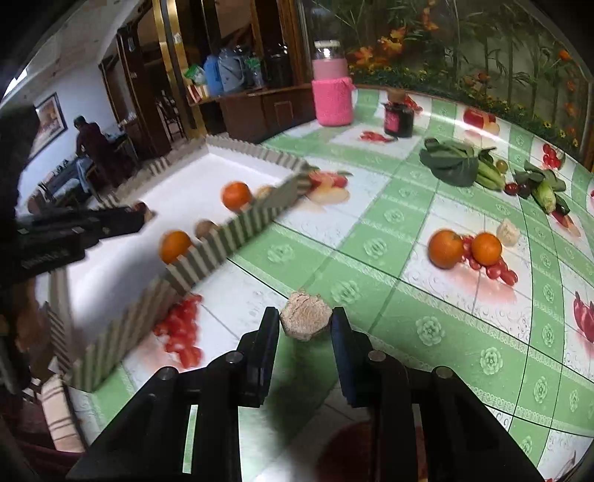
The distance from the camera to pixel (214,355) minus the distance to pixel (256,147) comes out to -12.9 centimetres.
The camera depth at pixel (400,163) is 28.6 centimetres.
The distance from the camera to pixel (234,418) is 5.2 centimetres.
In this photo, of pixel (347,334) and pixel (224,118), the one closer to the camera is pixel (347,334).
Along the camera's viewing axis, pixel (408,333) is 13.8 centimetres out.
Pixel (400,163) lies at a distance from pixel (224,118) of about 161.2 centimetres.
